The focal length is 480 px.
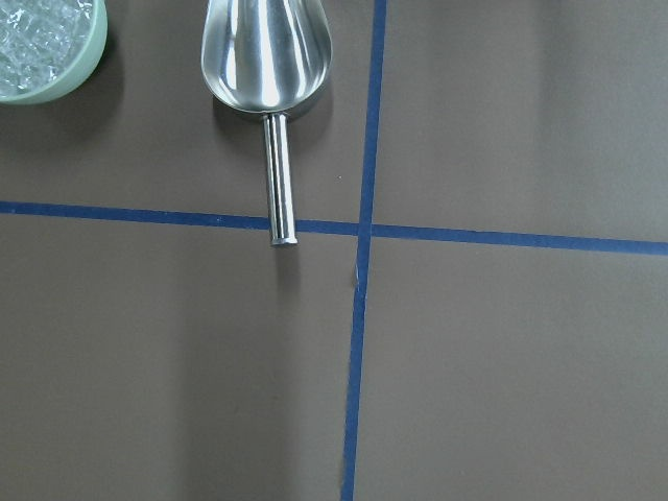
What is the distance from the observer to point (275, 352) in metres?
0.385

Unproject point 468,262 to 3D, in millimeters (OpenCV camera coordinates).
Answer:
(105, 11, 383)

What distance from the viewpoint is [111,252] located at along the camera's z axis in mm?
390

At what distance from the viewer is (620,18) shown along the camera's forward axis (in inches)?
15.20

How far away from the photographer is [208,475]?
0.383 m

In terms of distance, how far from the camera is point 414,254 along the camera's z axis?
38.5 centimetres

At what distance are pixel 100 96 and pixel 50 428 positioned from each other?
0.272m

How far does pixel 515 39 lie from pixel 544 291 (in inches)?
8.02

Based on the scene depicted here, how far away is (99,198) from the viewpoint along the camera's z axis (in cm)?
39.2

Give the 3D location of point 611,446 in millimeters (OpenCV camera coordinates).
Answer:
(216, 155, 377)

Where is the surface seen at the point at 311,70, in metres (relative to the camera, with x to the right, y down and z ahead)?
(-0.018, -0.135, 0.366)

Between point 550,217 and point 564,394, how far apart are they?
139 millimetres

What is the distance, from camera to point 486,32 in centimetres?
38.8

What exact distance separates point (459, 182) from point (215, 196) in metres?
0.196

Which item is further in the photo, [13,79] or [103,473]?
[103,473]

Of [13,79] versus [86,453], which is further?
[86,453]

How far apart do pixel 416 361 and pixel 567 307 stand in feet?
0.413

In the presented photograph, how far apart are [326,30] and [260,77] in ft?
0.198

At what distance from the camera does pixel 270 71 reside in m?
0.370

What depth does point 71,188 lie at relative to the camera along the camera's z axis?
393mm
